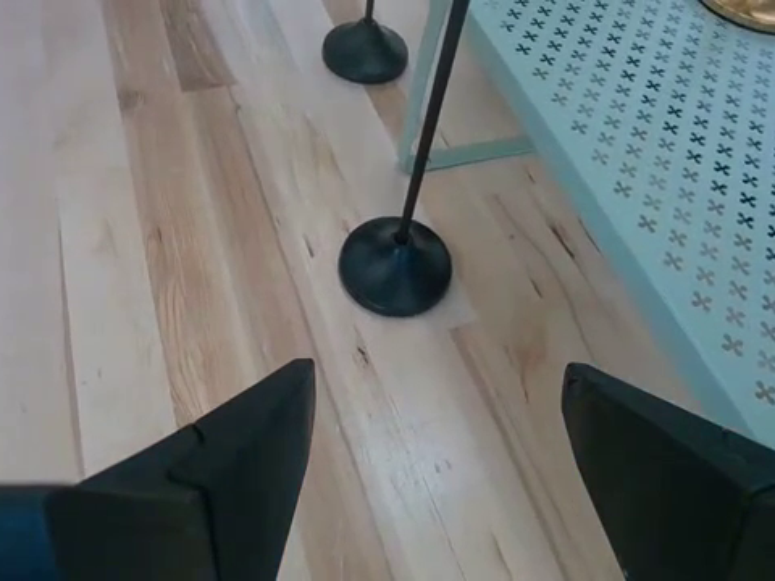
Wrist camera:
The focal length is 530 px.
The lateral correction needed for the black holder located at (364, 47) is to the left.
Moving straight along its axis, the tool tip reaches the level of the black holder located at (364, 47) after 34.4 centimeters.
